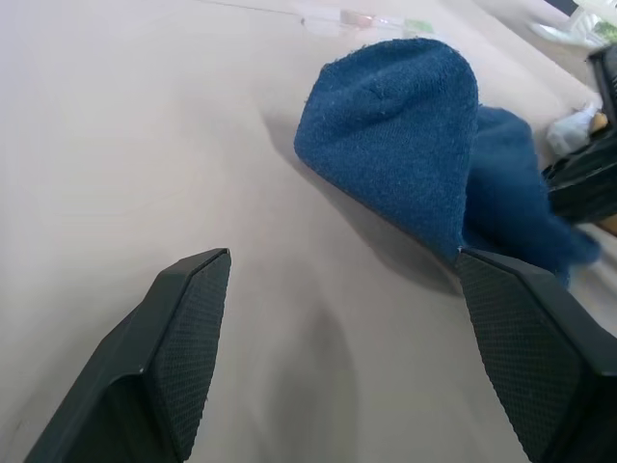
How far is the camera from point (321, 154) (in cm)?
17.5

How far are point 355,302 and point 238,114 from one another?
11.2 cm

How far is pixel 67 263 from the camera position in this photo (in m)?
0.114

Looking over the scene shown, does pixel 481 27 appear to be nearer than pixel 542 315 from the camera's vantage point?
No

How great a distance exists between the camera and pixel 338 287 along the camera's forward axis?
0.465 ft

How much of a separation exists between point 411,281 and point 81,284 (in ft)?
0.385

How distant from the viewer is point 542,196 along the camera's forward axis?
157 mm

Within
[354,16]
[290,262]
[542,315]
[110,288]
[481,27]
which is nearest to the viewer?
[542,315]

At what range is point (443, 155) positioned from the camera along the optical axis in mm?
146

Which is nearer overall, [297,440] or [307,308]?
[297,440]

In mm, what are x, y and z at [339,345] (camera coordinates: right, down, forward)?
(10, 37, 126)

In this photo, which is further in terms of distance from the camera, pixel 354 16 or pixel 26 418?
pixel 354 16

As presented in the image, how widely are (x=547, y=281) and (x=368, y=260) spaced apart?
8.5 centimetres

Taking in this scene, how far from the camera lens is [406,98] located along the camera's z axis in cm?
15.4

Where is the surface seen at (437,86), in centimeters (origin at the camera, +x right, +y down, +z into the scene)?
(5.1, -5.8, 15.0)

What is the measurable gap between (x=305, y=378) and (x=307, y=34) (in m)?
0.255

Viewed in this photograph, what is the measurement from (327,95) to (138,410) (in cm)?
14.8

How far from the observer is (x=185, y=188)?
148 millimetres

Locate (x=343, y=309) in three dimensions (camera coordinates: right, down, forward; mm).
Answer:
(13, 27, 136)

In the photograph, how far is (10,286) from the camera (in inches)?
4.12

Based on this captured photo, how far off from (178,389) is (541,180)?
0.164 metres

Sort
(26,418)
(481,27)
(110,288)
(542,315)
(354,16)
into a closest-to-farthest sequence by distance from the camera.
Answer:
(542,315), (26,418), (110,288), (354,16), (481,27)

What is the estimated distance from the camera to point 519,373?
72mm
